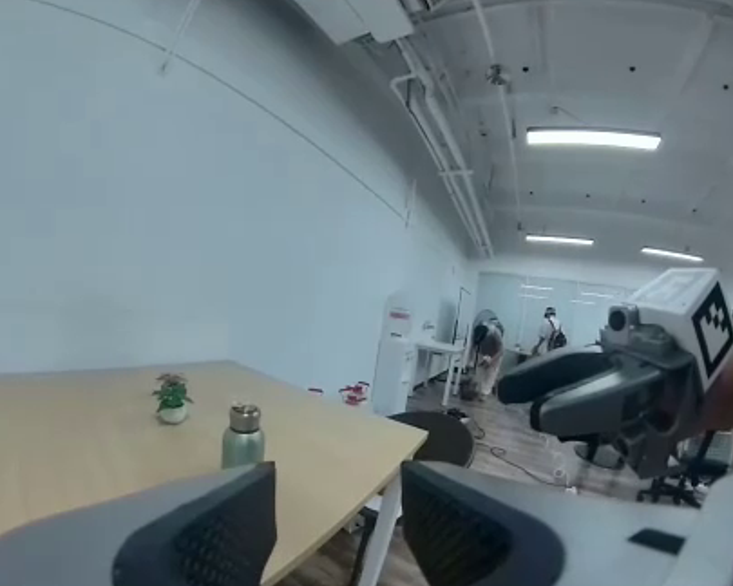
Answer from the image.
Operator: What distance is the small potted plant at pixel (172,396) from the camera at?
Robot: 540 millimeters
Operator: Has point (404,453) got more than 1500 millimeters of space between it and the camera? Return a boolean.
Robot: false
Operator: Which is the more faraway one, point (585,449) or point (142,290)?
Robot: point (585,449)
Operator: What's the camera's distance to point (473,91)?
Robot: 2945 millimeters
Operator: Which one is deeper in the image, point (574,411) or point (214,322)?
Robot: point (214,322)
